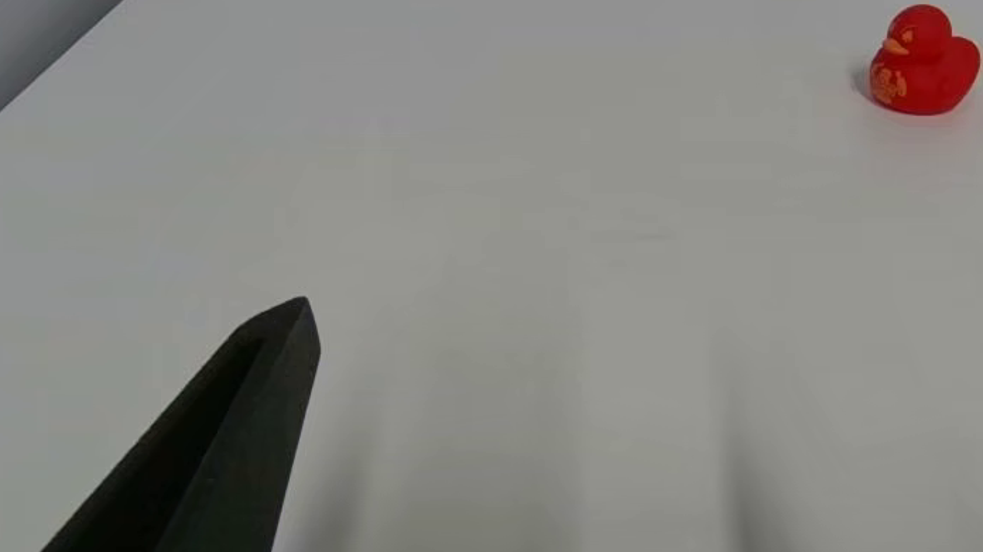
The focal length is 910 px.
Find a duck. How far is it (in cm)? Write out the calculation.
Pixel: (924, 61)
Edges: (881, 42), (969, 90)
Apparent size = sqrt((969 - 881)**2 + (90 - 42)**2) = 100 px
Actual size ~ 4.4 cm
Depth = focal length * actual size / apparent size = 910 * 4.4 / 100 = 40.0 cm
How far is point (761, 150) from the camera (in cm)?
37.4
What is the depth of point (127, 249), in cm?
30.8
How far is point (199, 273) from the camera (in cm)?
30.0
